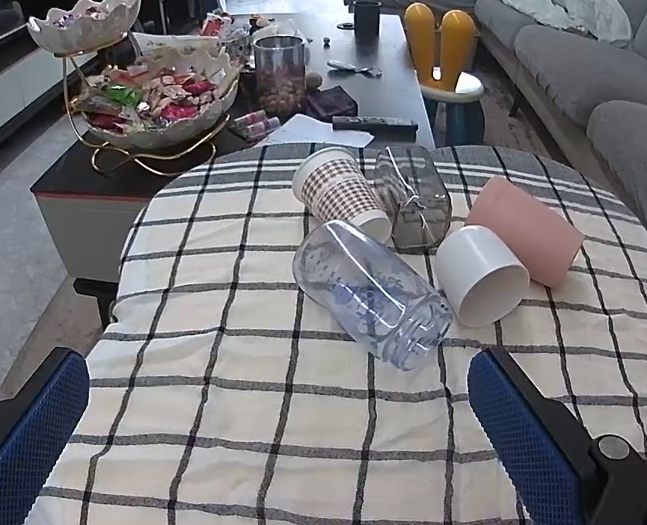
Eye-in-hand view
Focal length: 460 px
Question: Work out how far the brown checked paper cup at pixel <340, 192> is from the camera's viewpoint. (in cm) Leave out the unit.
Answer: 41.6

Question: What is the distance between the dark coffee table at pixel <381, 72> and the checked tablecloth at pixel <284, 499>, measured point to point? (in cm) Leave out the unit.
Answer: 101.1

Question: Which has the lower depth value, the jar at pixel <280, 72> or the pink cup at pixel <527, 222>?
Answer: pink cup

